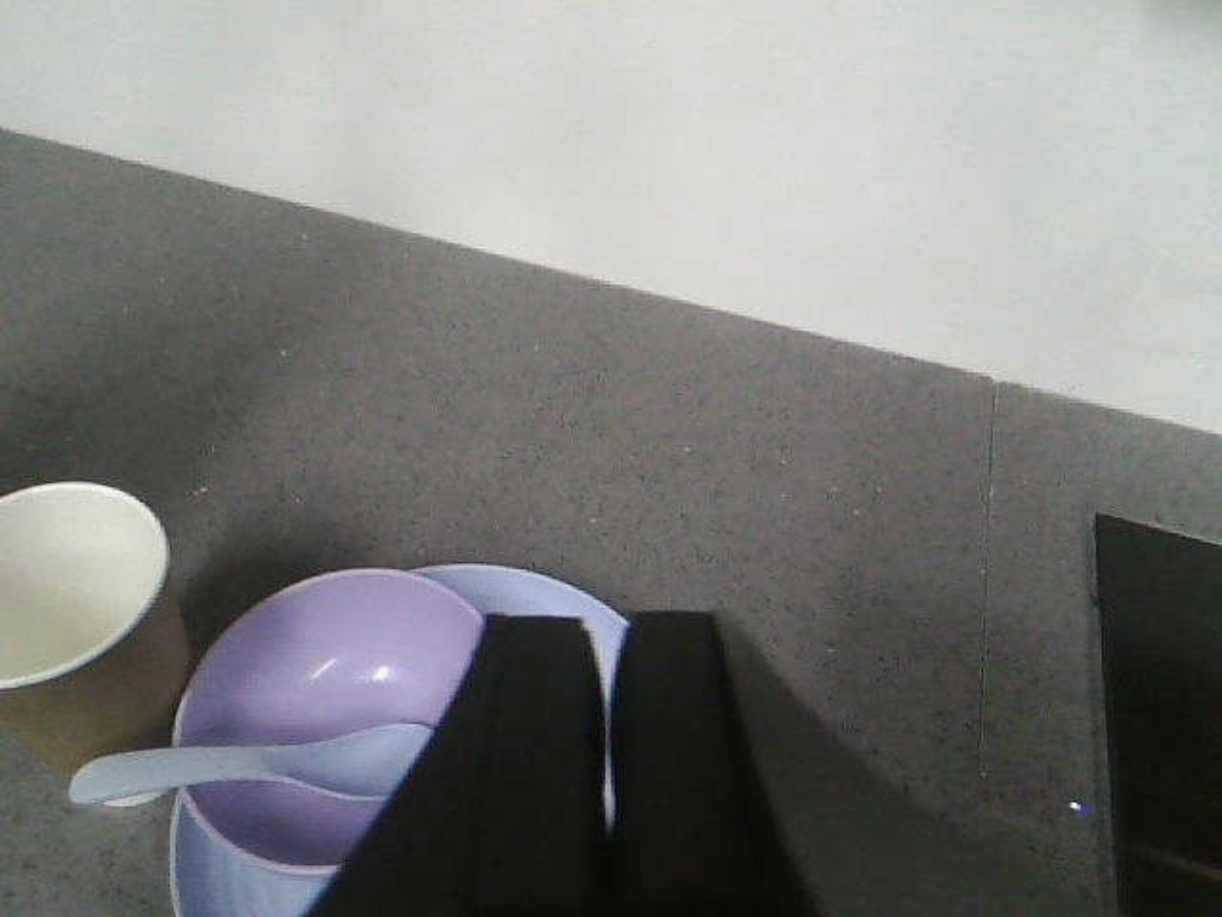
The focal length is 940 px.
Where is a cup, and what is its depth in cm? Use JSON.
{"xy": [96, 658], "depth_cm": 33.0}
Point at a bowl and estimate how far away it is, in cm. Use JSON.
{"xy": [350, 650], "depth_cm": 45.0}
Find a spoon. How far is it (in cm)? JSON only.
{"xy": [358, 765], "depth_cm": 42.5}
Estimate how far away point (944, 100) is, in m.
0.539
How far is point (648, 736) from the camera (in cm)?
9.0
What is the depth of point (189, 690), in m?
0.395
